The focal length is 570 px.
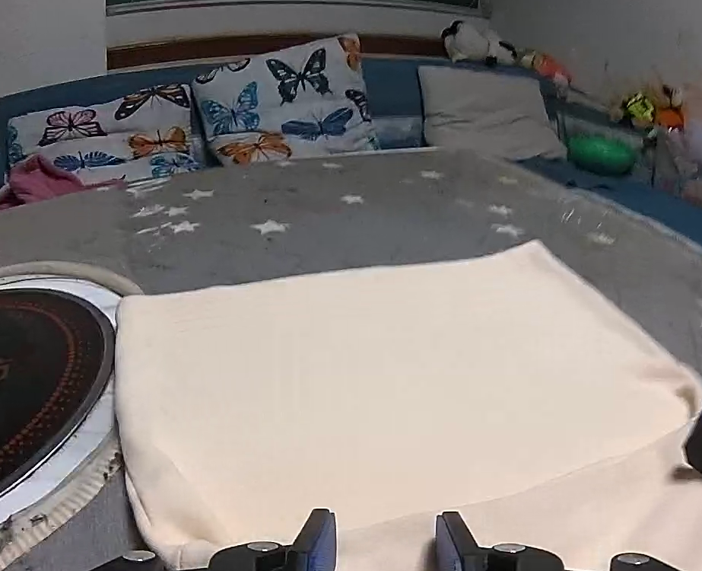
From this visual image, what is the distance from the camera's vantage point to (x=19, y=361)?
0.924 feet

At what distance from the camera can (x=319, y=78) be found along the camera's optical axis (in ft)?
6.274

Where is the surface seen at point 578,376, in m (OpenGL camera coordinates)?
(0.113, -0.043, -0.262)

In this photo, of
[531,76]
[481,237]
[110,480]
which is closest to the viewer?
[110,480]

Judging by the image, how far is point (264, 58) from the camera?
1830 millimetres

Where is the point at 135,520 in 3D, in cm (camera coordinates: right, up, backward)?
(-7.4, -7.6, -16.8)

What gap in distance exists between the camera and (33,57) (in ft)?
5.334

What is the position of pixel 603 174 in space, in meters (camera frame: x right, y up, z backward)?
(0.949, 0.455, -1.985)

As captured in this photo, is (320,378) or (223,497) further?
(320,378)

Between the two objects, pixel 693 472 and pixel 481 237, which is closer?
pixel 693 472

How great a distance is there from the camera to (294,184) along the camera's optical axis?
560mm

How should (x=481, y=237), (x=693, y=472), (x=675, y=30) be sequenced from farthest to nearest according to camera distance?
(x=675, y=30) > (x=481, y=237) > (x=693, y=472)

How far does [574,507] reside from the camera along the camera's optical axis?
6.44 inches

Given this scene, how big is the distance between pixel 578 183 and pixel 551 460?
183.8 centimetres

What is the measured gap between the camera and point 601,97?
7.858 feet

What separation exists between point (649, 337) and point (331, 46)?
1872mm

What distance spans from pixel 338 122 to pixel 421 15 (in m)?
1.167

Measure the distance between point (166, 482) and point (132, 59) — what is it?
2.121 metres

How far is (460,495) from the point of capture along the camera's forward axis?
0.190 metres

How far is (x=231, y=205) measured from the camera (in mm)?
497

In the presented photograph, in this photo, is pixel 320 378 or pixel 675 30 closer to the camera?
pixel 320 378

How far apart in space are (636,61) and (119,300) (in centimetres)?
252.6

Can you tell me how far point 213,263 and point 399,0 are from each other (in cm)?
275.9
